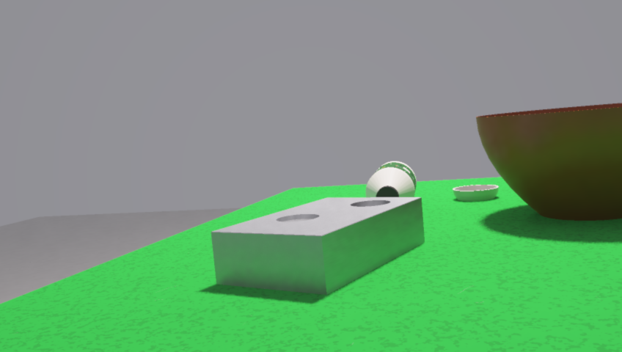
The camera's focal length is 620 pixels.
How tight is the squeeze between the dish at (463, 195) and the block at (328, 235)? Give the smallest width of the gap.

Roughly 27.6 centimeters

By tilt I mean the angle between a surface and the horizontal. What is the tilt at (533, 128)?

Roughly 84 deg

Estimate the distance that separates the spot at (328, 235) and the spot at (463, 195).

Roughly 47.9 centimeters

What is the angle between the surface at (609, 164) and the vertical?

Roughly 28 deg

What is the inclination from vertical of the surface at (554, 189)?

Roughly 35 deg

